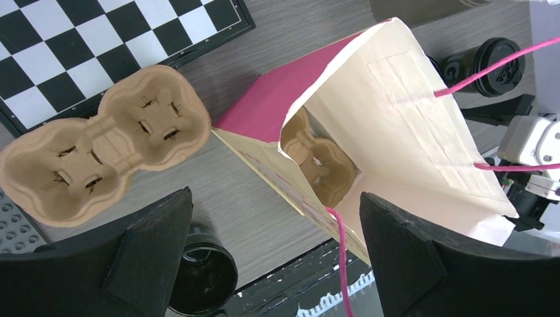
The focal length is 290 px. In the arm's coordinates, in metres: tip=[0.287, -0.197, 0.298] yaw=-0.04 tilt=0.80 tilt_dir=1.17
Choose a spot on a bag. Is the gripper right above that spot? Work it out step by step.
Bag: pixel (343, 109)
Spot straight below the gripper: (212, 147)
Offset right in the image ≈ 0.133 m
Offset up in the image ≈ 0.051 m
Image right, in the arm's axes = (cos(yaw), sin(yaw)) = (cos(-0.04), sin(-0.04)) = (0.999, -0.040)
Image up, in the arm's axes = (-sin(yaw), cos(yaw)) = (0.040, 0.999)
Move = offset right × image right + offset up × image up = 0.133 × (0.999, -0.040) + 0.051 × (0.040, 0.999) = (0.135, 0.046) m
Goal = tip + move = (0.287, -0.197) + (0.135, 0.046) = (0.422, -0.151) m
Distance to move = √(0.135² + 0.046²) = 0.143 m
Lined up (within 0.02 m)? 0.143 ≥ 0.02, so no
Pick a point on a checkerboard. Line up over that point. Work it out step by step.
Checkerboard: pixel (76, 43)
Spot straight below the gripper: (212, 147)
Offset right in the image ≈ -0.152 m
Offset up in the image ≈ 0.128 m
Image right, in the arm's axes = (cos(yaw), sin(yaw)) = (cos(-0.04), sin(-0.04)) = (0.999, -0.040)
Image up, in the arm's axes = (-sin(yaw), cos(yaw)) = (0.040, 0.999)
Move = offset right × image right + offset up × image up = -0.152 × (0.999, -0.040) + 0.128 × (0.040, 0.999) = (-0.147, 0.134) m
Goal = tip + move = (0.287, -0.197) + (-0.147, 0.134) = (0.140, -0.063) m
Distance to move = √((-0.147)² + 0.134²) = 0.199 m
Lined up before moving (within 0.02 m)? 0.199 ≥ 0.02, so no
